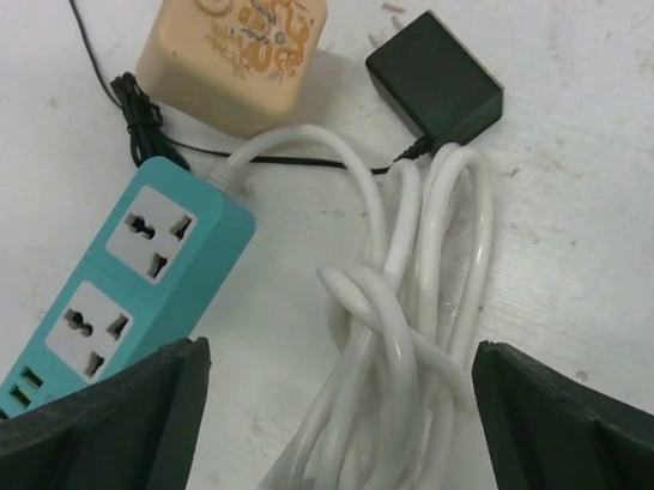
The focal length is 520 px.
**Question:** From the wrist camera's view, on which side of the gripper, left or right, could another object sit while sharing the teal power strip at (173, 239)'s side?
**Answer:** left

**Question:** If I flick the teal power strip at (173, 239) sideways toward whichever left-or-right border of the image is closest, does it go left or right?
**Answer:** left

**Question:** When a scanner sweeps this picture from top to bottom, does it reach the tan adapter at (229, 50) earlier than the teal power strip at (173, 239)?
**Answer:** yes

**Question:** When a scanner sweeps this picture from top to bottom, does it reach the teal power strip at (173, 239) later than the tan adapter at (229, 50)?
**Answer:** yes

